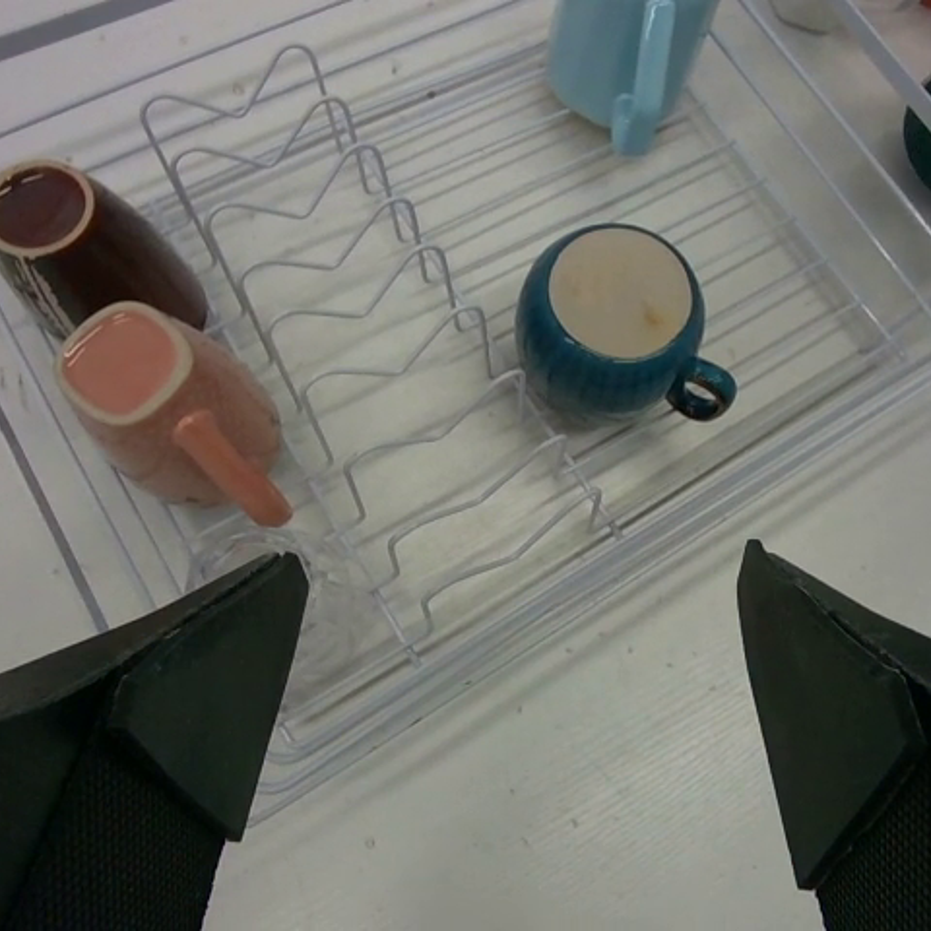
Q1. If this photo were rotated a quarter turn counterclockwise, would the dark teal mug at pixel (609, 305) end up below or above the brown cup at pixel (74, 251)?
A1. above

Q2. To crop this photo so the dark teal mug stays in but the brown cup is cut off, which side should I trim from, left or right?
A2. left

